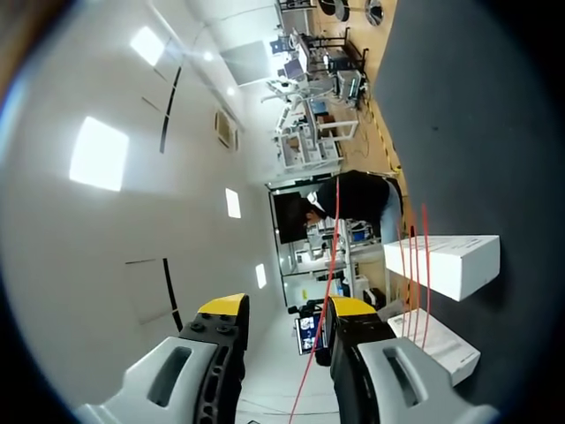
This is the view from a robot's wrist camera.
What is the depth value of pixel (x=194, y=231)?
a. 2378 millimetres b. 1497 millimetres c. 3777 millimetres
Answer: a
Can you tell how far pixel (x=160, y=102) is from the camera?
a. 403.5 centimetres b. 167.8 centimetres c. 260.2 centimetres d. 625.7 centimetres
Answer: b
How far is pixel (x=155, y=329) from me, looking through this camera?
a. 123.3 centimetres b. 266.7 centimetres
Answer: a
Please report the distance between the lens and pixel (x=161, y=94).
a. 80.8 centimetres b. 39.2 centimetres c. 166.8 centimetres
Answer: c
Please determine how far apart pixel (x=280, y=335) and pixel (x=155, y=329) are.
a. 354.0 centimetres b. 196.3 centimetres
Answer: a
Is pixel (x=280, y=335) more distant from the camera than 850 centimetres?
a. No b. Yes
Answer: a
